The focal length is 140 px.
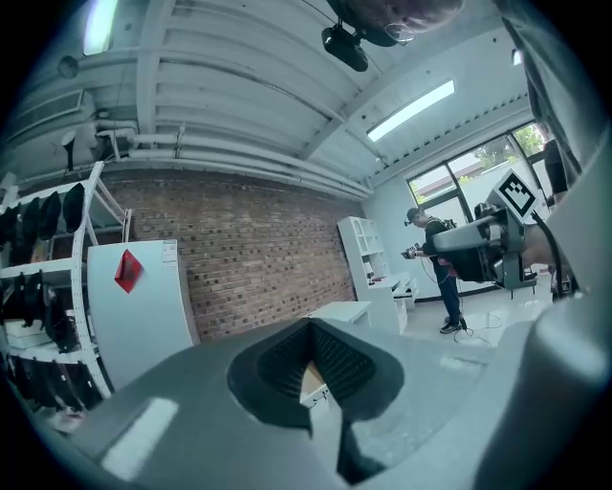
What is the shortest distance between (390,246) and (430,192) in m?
1.409

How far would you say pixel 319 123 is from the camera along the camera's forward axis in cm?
143.6

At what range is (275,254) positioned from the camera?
157.1 cm

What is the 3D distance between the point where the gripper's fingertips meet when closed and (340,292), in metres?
2.048

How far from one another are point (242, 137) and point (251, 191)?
682mm

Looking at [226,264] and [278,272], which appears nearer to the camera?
[226,264]

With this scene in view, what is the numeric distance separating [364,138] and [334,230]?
1.498 meters

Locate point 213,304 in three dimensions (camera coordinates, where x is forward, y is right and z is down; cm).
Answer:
(106.1, -80.3, 50.3)

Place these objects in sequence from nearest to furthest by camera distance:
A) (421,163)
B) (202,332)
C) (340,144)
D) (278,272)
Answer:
(202,332) → (278,272) → (340,144) → (421,163)

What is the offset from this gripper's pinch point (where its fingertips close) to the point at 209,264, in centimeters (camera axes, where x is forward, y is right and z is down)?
(102.4, -87.3, 10.8)

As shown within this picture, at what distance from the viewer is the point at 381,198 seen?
279.8 cm

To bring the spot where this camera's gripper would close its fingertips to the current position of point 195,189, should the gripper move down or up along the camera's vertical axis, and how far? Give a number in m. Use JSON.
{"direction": "up", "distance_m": 0.640}

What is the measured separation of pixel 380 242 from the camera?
8.550 feet

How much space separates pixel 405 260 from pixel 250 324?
9.207 ft

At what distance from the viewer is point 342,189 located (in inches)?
97.13

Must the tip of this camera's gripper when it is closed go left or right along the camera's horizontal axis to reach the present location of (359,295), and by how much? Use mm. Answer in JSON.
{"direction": "right", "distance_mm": 793}

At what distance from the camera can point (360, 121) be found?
1.422 meters

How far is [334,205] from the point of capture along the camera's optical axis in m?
2.507

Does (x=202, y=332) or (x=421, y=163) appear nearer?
(x=202, y=332)

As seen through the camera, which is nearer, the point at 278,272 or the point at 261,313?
the point at 261,313

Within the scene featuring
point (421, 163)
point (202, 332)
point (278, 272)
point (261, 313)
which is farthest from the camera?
point (421, 163)

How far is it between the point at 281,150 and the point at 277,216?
96.3 cm

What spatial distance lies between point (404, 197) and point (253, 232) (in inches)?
110.19

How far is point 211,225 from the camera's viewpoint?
1.226 meters

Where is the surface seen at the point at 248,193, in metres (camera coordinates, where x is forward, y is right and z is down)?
(1.549, -0.686, -0.616)

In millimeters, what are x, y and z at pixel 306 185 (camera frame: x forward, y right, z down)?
(2132, -9, -957)

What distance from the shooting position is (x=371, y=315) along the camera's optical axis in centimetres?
191.8
